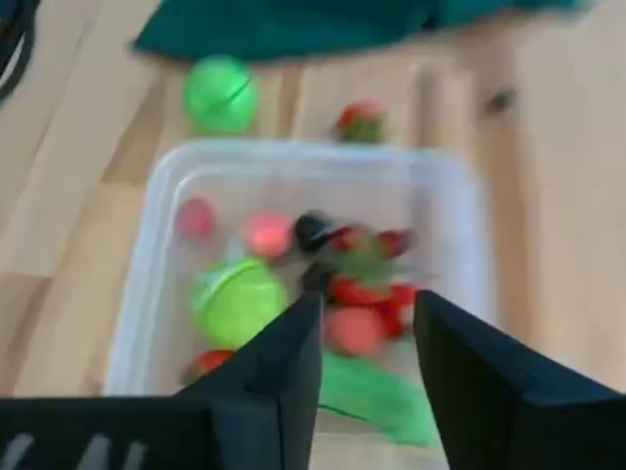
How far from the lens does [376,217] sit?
284 millimetres

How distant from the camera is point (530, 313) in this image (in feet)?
0.85

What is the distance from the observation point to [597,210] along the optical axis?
28.7cm

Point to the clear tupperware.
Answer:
(299, 248)

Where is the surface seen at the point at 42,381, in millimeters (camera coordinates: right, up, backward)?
(-155, -84, -248)

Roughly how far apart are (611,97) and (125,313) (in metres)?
0.39

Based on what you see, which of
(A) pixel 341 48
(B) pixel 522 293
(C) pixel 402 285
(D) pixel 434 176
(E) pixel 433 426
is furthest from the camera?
(A) pixel 341 48

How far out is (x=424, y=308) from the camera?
94mm

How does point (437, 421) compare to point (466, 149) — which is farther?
point (466, 149)

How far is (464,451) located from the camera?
74 mm

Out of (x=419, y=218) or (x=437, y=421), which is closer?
(x=437, y=421)

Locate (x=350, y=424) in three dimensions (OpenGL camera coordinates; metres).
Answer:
(0.021, -0.106, -0.235)

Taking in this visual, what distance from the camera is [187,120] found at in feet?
1.03

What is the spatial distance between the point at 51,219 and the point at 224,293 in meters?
0.15

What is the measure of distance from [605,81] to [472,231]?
0.18m

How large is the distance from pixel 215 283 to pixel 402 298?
10.1 centimetres

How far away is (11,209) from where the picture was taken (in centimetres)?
28.9

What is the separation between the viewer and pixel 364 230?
25.1cm
